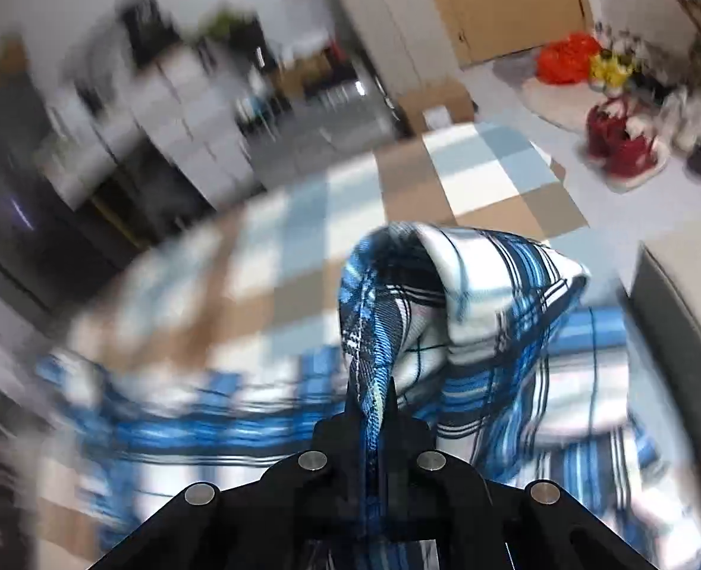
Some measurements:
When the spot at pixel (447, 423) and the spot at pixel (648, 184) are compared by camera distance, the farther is the spot at pixel (648, 184).
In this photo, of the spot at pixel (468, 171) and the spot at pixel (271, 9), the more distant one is the spot at pixel (271, 9).
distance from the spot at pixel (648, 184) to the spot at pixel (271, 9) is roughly 1.433 m
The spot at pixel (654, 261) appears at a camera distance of 0.158 m.
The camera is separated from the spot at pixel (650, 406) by 0.152 m.
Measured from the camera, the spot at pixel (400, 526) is 0.064 m away.
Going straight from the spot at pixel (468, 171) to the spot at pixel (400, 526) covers 0.337 m.
